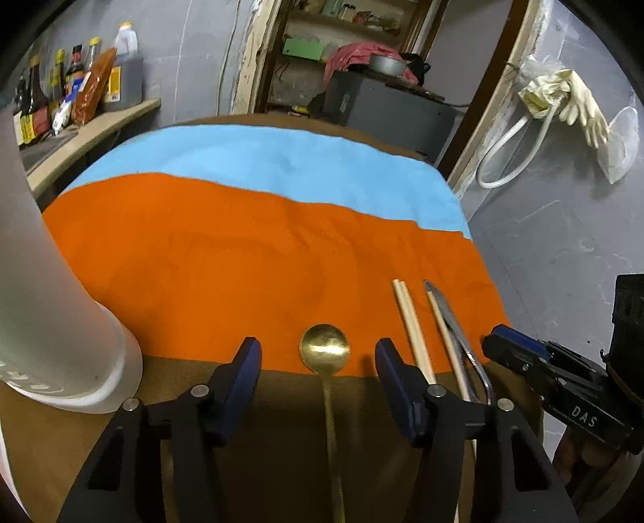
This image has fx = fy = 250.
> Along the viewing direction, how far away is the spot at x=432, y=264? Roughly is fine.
22 cm.
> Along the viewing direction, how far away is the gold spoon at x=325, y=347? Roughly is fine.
13 cm.
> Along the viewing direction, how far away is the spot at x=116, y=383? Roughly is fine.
8 cm.
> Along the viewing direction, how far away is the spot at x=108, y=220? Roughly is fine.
14 cm.
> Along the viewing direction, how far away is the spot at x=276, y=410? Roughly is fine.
11 cm.
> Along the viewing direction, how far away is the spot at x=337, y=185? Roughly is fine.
24 cm.
